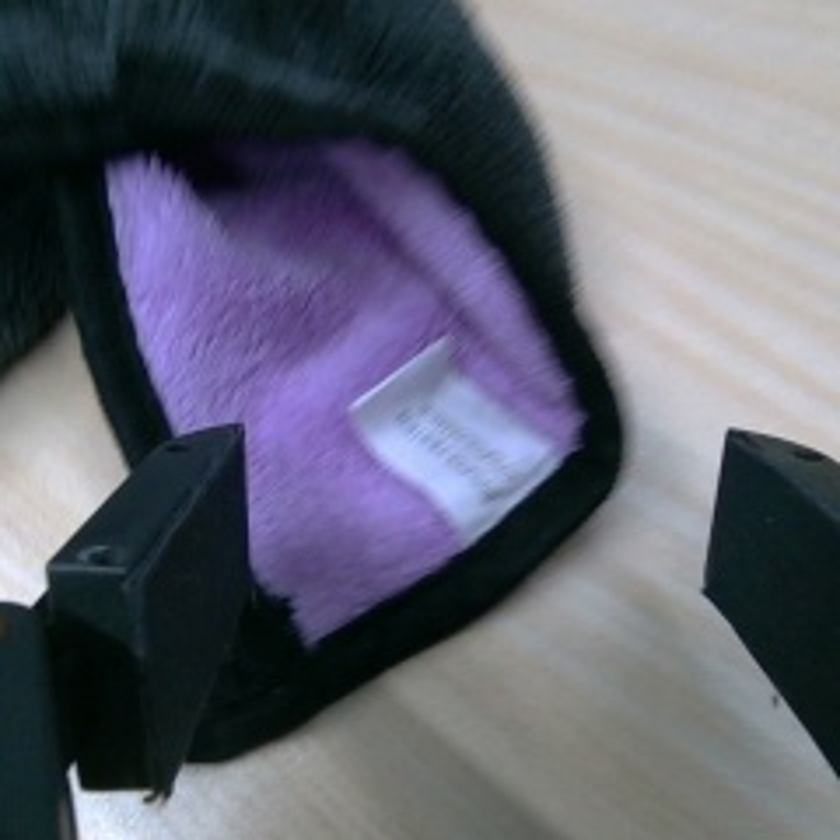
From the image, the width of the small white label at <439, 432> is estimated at 21 millimetres.
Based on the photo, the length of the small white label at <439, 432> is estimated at 30 millimetres.
